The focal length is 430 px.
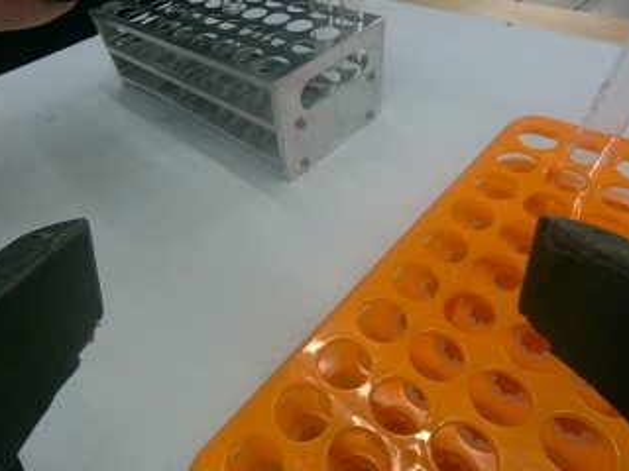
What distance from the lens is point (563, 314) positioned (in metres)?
0.080

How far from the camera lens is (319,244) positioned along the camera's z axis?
0.827 feet

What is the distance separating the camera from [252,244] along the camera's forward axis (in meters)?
0.256

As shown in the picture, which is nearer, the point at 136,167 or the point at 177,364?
the point at 177,364

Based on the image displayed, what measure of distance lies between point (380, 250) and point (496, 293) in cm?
8.7

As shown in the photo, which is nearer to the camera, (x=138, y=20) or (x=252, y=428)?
(x=252, y=428)

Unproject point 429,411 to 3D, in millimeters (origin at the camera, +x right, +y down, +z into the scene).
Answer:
(36, 56, 138)

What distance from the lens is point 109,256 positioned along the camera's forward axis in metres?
0.259

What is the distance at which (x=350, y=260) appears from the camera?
24.3 cm

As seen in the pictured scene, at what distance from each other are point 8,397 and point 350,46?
0.870ft

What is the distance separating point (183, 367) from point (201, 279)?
5.4 cm

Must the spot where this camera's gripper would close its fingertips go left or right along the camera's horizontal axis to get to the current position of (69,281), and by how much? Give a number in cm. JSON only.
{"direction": "left", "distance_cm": 4.3}

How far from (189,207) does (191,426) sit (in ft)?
0.480

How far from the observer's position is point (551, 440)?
133 mm

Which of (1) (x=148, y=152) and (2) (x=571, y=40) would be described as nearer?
(1) (x=148, y=152)

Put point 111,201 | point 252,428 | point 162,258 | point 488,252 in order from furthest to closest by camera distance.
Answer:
point 111,201 > point 162,258 > point 488,252 > point 252,428

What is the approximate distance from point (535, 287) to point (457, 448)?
0.072 meters

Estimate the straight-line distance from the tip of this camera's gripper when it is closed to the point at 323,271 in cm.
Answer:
12.7

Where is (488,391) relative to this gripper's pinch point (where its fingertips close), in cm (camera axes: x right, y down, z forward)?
(5.7, 4.5, 3.1)

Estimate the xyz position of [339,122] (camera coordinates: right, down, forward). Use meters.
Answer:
(0.016, -0.079, 0.300)

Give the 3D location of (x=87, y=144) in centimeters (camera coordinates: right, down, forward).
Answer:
(-19.4, -7.8, 34.7)

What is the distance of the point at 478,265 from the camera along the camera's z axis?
17.6 centimetres

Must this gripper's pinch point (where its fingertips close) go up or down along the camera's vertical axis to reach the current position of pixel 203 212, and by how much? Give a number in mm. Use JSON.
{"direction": "up", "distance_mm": 21}

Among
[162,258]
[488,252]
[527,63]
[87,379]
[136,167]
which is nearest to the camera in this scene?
[488,252]

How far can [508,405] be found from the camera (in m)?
0.141

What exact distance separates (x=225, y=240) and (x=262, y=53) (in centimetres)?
11.8

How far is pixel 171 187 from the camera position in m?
0.299
